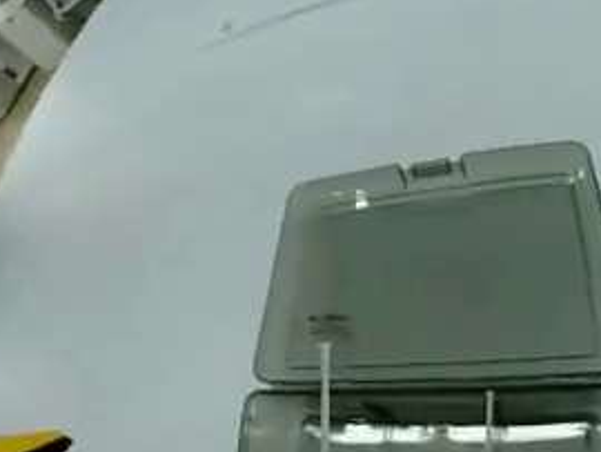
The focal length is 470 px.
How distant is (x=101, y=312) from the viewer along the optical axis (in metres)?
0.354

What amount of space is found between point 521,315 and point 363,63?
0.778 feet

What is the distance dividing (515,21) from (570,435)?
280 millimetres

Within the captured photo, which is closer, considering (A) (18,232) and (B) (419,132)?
(B) (419,132)

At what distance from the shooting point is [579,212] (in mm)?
185

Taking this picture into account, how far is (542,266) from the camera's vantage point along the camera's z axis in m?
0.183

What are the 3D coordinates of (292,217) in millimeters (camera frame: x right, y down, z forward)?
(-4, -5, 258)

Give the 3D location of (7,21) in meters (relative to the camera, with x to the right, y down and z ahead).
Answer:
(-2.284, -1.757, 2.981)

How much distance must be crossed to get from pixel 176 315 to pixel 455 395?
202mm

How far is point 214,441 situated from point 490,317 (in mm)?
167

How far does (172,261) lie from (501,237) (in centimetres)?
23.0

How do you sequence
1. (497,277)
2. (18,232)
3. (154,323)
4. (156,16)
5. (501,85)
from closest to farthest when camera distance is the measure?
(497,277)
(501,85)
(154,323)
(18,232)
(156,16)

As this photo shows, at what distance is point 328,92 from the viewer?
34.6cm

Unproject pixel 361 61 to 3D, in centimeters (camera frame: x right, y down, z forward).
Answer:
(4.5, -12.9, 34.8)

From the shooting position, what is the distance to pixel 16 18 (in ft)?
9.727

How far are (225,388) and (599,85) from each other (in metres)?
0.293

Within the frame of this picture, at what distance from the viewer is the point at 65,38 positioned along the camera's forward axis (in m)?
3.183

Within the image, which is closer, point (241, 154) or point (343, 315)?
point (343, 315)

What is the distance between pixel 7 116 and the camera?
12.577 ft

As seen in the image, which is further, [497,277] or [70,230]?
[70,230]

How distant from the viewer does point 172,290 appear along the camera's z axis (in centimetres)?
32.2

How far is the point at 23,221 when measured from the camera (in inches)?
21.11

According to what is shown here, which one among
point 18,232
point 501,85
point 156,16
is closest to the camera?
point 501,85
